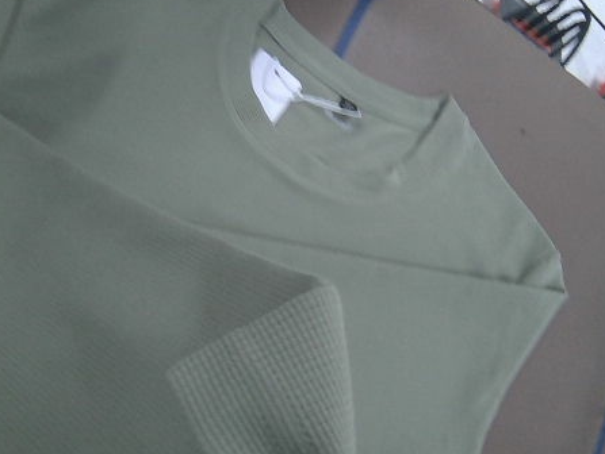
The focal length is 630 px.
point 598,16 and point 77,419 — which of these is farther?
point 598,16

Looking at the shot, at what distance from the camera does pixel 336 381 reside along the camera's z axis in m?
0.171

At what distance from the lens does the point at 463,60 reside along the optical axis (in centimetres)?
52.7

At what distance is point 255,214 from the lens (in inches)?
17.29

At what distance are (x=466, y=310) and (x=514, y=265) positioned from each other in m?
0.065

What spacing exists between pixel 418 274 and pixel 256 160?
0.532ft

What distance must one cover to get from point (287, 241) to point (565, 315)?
290 mm

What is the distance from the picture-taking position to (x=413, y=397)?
1.632 ft

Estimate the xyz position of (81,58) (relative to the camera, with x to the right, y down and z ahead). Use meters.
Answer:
(-0.136, -0.103, 0.389)

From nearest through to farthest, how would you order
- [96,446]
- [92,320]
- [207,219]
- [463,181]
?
[96,446] → [92,320] → [207,219] → [463,181]

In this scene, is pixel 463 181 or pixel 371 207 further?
pixel 463 181

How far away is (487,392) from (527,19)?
0.329 metres

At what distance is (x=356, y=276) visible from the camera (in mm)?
475

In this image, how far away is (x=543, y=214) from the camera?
0.567 m

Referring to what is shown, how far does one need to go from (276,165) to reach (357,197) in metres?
0.070

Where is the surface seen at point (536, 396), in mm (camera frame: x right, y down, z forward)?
(209, 152, 562)

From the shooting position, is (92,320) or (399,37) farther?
(399,37)

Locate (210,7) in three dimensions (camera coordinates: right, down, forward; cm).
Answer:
(-6.2, -14.7, 42.8)

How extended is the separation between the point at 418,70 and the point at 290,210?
0.160 meters

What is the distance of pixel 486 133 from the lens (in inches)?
21.15

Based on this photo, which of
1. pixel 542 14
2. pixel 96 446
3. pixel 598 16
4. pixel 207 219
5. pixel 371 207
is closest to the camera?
pixel 96 446

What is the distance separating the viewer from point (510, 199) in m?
0.549

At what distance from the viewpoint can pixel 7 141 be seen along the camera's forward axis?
32.8 centimetres
